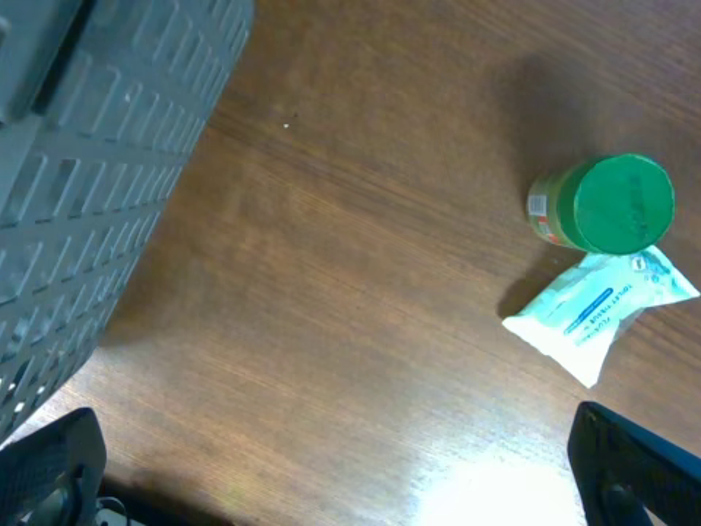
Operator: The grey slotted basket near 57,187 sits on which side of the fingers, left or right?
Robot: left
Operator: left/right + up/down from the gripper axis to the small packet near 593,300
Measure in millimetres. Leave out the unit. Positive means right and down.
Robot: (191, 110)
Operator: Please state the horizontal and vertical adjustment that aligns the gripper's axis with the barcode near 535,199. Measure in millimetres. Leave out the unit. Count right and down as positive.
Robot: (150, 44)
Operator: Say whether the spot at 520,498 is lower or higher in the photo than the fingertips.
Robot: lower
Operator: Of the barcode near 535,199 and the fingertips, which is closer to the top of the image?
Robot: the barcode near 535,199
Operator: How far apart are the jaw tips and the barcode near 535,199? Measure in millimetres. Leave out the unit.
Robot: 322
